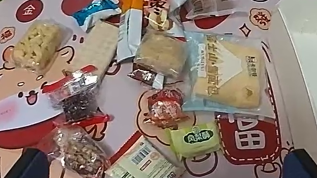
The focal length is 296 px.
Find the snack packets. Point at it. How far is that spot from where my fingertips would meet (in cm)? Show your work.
Where the fingertips would meet: pixel (161, 146), depth: about 13.1 cm
Snack packets: pixel (145, 57), depth: about 40.0 cm
Forward = object depth - fingertip depth = 40.0 - 13.1 = 26.9 cm
Right of the fingertips: about -2.2 cm
Down from the fingertips: about -5.1 cm
Total distance = sqrt(forward^2 + right^2 + down^2) = sqrt(26.9^2 + (-2.2)^2 + (-5.1)^2) = 27.5 cm
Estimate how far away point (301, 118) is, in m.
0.349
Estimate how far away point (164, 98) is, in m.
0.380
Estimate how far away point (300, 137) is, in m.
0.351
